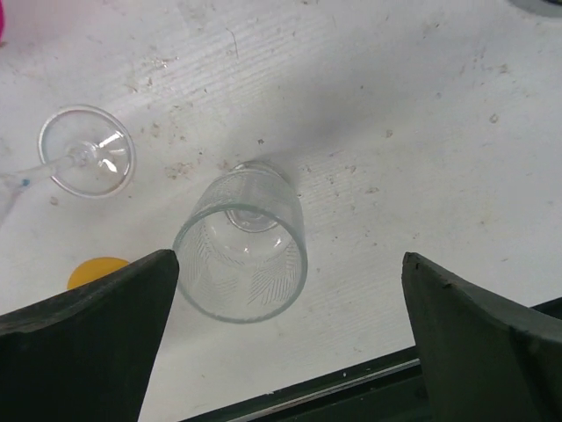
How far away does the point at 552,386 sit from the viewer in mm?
57

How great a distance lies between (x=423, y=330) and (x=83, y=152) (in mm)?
266

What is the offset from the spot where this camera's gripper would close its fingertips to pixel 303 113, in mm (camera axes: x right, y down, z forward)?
(13, -89, 125)

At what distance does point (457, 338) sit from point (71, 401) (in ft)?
0.300

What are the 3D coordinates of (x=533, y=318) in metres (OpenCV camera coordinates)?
(0.056, 0.024, 0.080)

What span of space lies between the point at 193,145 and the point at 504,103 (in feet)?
0.755

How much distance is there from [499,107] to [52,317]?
297 mm

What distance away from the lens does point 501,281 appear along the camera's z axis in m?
0.317

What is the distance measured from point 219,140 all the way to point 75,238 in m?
0.144

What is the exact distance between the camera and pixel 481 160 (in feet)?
0.926

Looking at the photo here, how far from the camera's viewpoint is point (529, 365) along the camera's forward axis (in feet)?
0.206

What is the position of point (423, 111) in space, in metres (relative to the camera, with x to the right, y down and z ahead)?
(0.104, -0.073, 0.271)

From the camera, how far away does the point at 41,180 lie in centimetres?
29.5

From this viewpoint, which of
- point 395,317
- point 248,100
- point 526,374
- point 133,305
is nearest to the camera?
point 526,374

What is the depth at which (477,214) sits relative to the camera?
11.69 inches

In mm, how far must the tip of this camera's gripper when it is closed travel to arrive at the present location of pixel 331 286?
182

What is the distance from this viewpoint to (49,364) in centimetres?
7.7

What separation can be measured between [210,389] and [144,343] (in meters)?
0.273

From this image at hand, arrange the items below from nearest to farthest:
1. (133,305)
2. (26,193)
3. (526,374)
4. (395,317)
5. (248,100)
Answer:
(526,374), (133,305), (248,100), (26,193), (395,317)

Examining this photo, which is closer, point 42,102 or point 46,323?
point 46,323

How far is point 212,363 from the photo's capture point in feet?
1.150

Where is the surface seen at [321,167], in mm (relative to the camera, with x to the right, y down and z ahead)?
(31, -33, 287)

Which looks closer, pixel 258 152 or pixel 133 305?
pixel 133 305

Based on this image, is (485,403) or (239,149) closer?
(485,403)

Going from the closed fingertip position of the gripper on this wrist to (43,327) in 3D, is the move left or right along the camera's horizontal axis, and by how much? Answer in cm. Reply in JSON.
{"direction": "left", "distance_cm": 5.0}

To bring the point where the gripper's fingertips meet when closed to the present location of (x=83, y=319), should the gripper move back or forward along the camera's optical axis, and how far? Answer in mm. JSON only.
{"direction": "back", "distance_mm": 61}

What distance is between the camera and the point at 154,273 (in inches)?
5.05
